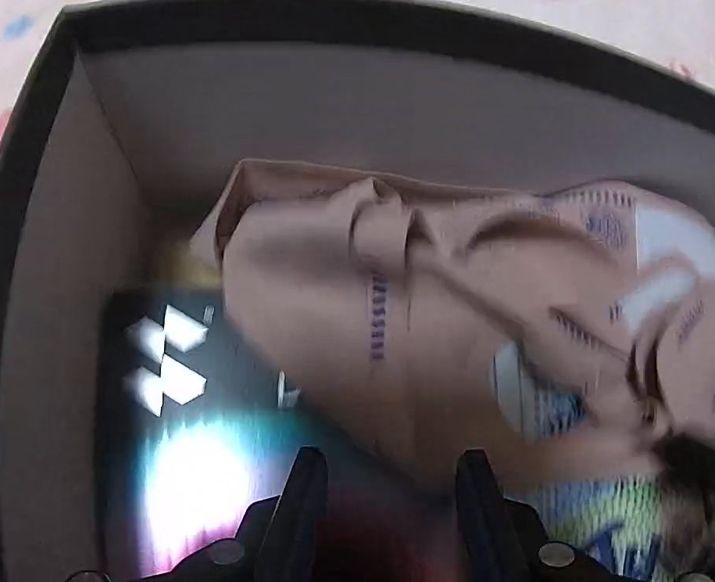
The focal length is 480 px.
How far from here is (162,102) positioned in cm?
11.6

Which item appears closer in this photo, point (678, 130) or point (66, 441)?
point (66, 441)

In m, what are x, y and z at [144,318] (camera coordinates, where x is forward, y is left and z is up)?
(0.127, 0.060, -0.007)

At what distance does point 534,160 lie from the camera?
0.15m

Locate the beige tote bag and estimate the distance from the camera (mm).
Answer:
(312,299), 131 mm

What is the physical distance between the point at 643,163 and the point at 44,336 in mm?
184

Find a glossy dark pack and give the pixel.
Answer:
[172,379]

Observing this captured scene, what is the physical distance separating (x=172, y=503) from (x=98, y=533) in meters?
0.03

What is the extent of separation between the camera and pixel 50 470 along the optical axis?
8.7cm

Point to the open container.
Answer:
(23, 270)

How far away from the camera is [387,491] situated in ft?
0.40

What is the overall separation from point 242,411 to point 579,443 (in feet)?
0.33

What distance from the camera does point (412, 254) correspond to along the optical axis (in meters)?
0.14

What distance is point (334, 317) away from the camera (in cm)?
13.1

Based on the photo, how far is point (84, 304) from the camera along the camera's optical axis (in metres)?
0.11

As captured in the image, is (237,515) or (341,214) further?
(341,214)

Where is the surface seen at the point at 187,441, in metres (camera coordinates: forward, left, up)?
(0.119, 0.046, -0.039)

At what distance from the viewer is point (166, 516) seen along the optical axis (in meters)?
0.11

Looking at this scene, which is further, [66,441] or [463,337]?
[463,337]

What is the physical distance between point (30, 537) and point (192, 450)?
5.2cm
